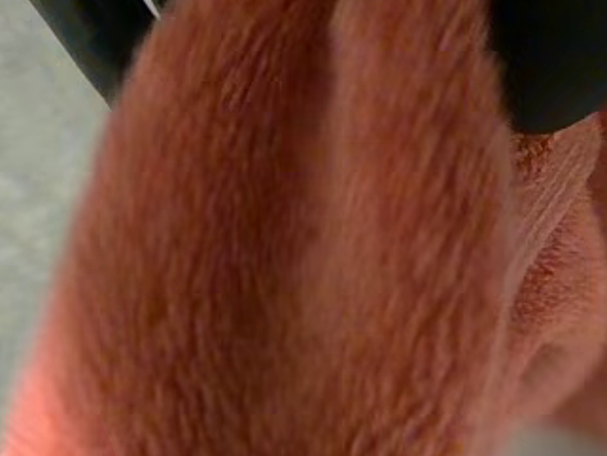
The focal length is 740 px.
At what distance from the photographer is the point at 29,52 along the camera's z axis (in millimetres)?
615

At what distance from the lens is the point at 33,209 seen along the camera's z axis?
2.096 feet

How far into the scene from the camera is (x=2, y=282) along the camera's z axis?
25.12 inches

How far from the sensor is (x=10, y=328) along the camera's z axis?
647 millimetres

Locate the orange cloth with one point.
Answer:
[345,256]
